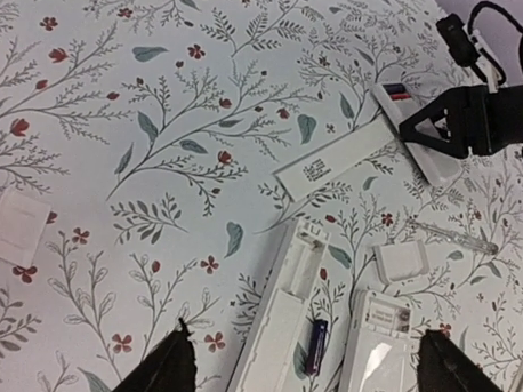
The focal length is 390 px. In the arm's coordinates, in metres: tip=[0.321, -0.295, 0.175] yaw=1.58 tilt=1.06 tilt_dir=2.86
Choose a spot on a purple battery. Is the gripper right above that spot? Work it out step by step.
Purple battery: pixel (315, 353)
Where the gripper would land: (185, 354)
Offset right in the picture ≈ 0.092 m
Offset up in the picture ≈ 0.006 m
Picture right, in the arm's axes = (cos(yaw), sin(yaw)) = (cos(1.58), sin(1.58)) = (-0.009, 1.000)
Picture up, in the arm's axes = (-sin(yaw), cos(yaw)) = (-1.000, -0.009)
Move = offset right × picture right + offset up × picture up = 0.092 × (-0.009, 1.000) + 0.006 × (-1.000, -0.009) = (-0.007, 0.092) m
Goal = tip + move = (0.321, -0.295) + (-0.007, 0.092) = (0.314, -0.203) m
Distance to move = √((-0.007)² + 0.092²) = 0.092 m
Lined up (within 0.02 m)? 0.092 ≥ 0.02, so no
